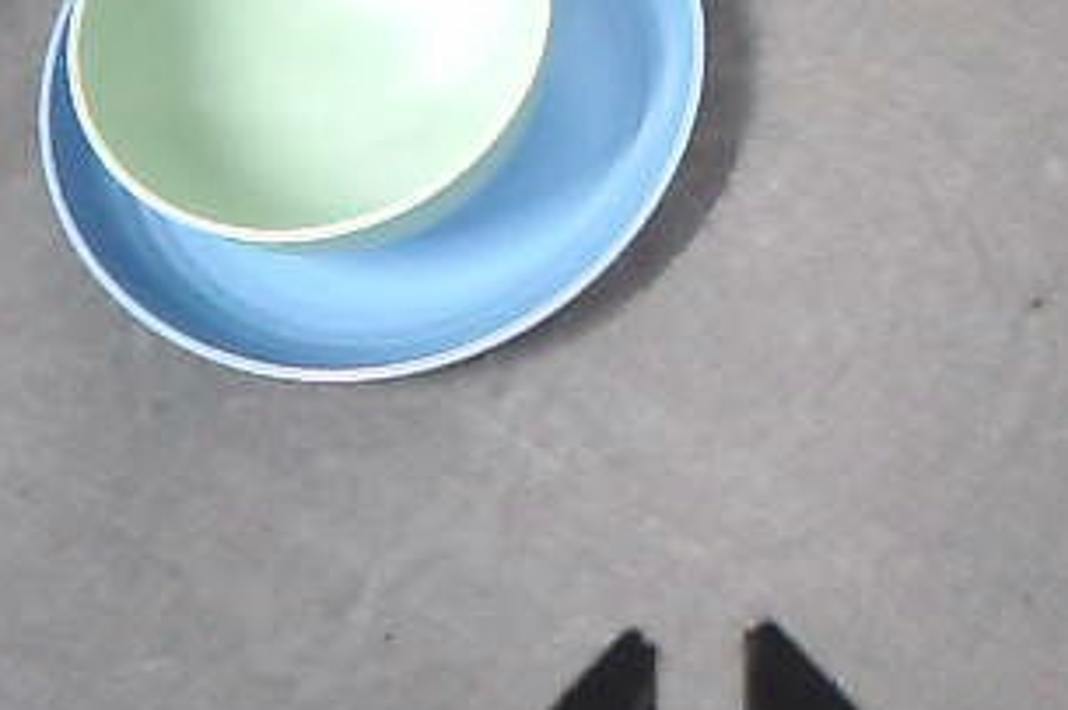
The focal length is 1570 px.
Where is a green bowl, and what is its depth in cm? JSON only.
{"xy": [309, 12], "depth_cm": 49.2}
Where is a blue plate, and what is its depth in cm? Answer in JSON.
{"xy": [411, 306], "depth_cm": 46.1}
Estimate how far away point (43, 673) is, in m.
0.44
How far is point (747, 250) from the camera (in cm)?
46.6
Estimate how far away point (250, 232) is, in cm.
41.9
